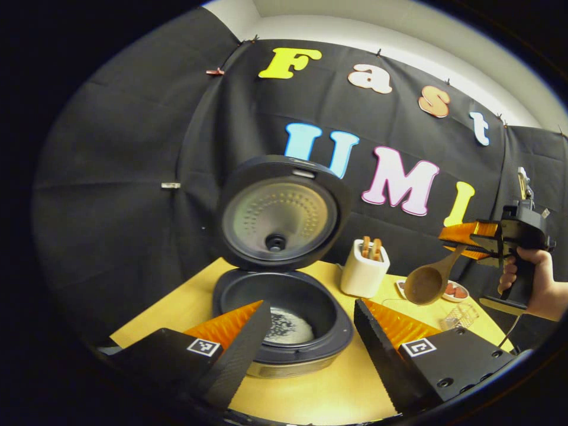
### Assess if the rice cooker at x=283, y=331 is at a larger distance from the camera than the white chopstick holder at x=365, y=273.
No.

### How far is the rice cooker at x=283, y=331 to the white chopstick holder at x=365, y=273? Tell me briefly.
Looks like 33.2 centimetres.

### Is the point at x=175, y=245 or is the point at x=303, y=247 the farther one from the camera? Tell me briefly.
The point at x=175, y=245, I'd say.

### What's the z-distance of the point at x=462, y=270 from the camera? Tell me briefly.
It's about 71.7 centimetres away.

### Depth estimate for the point at x=261, y=82, please. Tell me briefly.
Looks like 77.2 centimetres.

### Measure the straight-line distance from the point at x=405, y=163 to the point at x=303, y=247. Tell me briefly.
Best guess: 69.5 centimetres.

### Need depth of the point at x=405, y=163 from the camera. Tell me briefly.
It's about 70.5 centimetres away.

